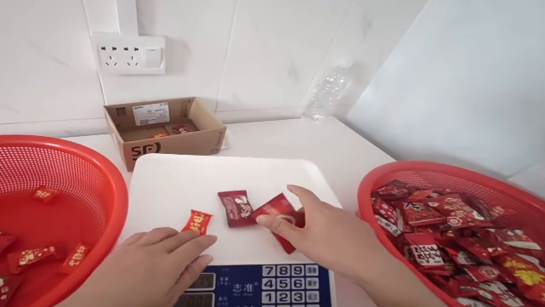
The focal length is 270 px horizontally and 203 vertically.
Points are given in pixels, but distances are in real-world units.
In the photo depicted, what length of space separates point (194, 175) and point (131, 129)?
299mm

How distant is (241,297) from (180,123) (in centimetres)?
48.8

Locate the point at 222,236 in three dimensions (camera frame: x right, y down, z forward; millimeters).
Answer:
(-62, 138, 332)

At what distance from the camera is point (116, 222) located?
28.1 centimetres

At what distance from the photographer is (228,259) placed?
32.1 cm

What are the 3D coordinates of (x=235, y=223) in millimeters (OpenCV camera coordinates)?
(-48, 119, 345)

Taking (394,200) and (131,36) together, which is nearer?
(131,36)

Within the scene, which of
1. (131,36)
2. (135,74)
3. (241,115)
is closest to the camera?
(131,36)

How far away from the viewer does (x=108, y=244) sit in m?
0.262

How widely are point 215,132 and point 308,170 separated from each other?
0.199 meters

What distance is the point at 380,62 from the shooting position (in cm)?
79.3

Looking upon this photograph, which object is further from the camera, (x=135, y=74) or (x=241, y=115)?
(x=241, y=115)

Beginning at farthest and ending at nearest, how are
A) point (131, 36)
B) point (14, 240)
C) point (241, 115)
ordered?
1. point (241, 115)
2. point (131, 36)
3. point (14, 240)

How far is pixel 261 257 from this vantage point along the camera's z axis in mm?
335

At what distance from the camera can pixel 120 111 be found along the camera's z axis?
517 mm

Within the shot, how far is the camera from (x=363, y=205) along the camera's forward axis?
0.419 m

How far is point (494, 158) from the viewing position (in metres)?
0.640

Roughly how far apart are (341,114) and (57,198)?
822 mm

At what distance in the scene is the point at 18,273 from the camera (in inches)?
11.11

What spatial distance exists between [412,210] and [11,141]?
0.647 metres

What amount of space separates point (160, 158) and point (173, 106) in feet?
0.777

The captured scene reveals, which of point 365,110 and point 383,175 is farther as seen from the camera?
point 365,110

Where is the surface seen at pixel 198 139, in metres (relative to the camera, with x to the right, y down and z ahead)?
(-0.145, -0.036, 0.510)
